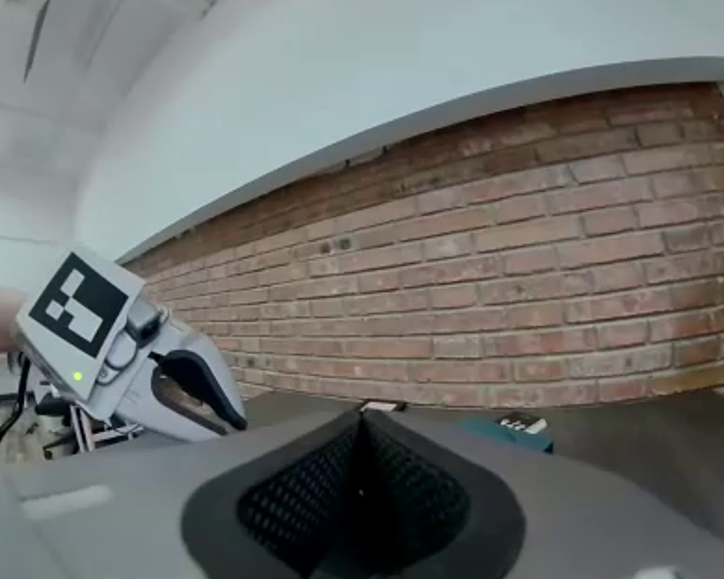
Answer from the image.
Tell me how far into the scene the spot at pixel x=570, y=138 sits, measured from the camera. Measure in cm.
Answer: 48.3 cm
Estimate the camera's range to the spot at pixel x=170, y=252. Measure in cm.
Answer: 135.8 cm
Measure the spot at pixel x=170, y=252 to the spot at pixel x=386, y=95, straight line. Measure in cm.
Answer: 138.6 cm
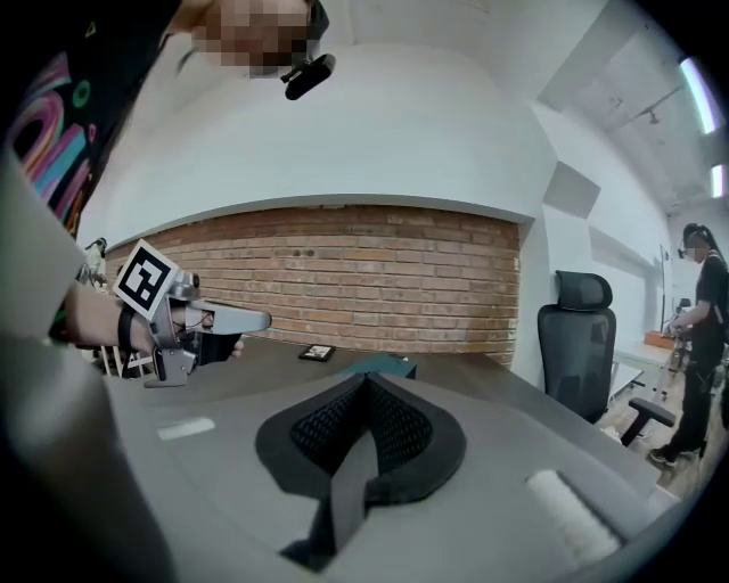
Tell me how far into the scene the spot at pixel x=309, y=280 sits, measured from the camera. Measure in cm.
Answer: 78.7 cm
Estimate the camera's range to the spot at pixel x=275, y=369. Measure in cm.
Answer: 53.2 cm
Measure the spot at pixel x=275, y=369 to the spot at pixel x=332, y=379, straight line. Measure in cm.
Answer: 57.7 cm
